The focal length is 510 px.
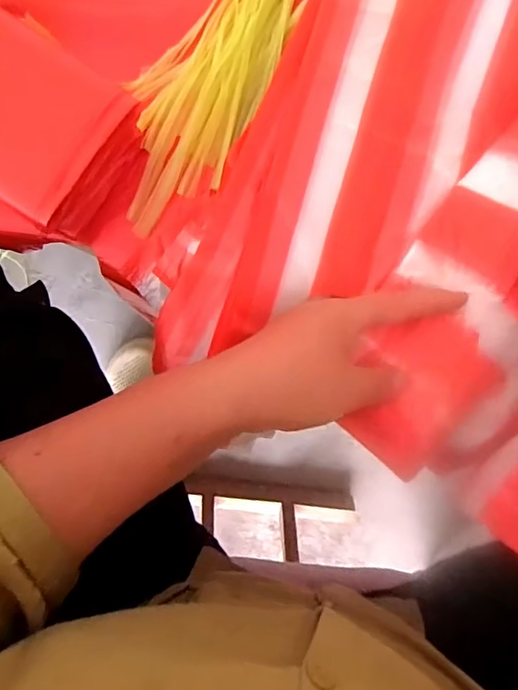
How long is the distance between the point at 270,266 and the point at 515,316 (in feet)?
0.517

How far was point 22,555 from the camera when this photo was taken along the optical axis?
0.284m

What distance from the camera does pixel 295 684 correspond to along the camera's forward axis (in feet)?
0.951

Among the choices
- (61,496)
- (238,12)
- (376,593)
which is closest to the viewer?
(61,496)

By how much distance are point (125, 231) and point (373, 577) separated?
1.347ft

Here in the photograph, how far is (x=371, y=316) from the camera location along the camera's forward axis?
324 millimetres

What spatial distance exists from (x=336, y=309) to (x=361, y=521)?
65.4cm

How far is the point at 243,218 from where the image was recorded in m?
0.354

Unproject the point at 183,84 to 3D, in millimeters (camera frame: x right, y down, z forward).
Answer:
(-60, -212, 380)

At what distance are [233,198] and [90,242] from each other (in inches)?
5.12

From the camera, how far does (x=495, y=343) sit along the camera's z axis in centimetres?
36.6

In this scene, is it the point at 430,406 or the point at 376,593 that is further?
the point at 376,593

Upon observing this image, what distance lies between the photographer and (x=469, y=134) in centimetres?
36.0

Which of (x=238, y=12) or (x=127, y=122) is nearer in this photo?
(x=127, y=122)

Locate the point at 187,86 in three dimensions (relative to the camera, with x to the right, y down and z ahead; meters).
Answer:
(-0.058, -0.211, 0.380)

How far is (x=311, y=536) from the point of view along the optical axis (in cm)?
88.0

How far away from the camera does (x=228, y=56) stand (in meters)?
0.380

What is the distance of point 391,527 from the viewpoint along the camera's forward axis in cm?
90.6

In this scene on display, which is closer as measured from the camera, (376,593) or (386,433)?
(386,433)

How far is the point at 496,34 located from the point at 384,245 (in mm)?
159

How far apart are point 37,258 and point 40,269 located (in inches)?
0.92

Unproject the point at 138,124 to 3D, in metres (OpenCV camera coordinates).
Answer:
(-0.095, -0.176, 0.370)

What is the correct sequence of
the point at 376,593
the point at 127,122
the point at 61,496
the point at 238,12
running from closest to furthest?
the point at 61,496 → the point at 127,122 → the point at 238,12 → the point at 376,593
